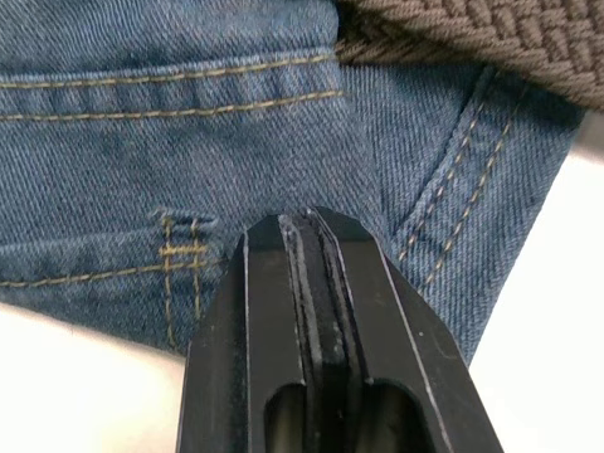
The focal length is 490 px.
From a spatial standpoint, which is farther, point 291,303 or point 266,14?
point 266,14

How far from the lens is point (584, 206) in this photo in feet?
0.345

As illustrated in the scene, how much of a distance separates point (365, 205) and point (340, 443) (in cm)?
4.9

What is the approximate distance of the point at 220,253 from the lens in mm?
100

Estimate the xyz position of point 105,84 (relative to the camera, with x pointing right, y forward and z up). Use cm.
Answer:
(-4.1, 9.9, 3.0)

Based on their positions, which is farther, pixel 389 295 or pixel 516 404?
pixel 516 404

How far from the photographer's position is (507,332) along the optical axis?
0.100 m

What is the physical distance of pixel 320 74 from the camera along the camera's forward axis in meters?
0.096

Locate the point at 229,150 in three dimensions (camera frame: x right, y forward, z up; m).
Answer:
(-0.015, 0.099, 0.016)

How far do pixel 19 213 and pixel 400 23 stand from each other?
8.8cm

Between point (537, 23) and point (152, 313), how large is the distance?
0.092 m

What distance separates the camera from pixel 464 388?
5.9cm

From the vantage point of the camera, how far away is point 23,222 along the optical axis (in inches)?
4.02

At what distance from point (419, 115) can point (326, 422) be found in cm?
6.7

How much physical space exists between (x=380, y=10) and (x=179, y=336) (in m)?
0.075

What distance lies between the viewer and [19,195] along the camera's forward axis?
0.334 feet

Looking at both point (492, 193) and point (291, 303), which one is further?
point (492, 193)

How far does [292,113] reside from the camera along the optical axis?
0.317 ft

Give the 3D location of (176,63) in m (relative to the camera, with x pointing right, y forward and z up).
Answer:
(-0.025, 0.097, 0.033)

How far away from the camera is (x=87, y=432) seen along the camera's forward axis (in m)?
0.097

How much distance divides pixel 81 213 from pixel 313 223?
0.051 m
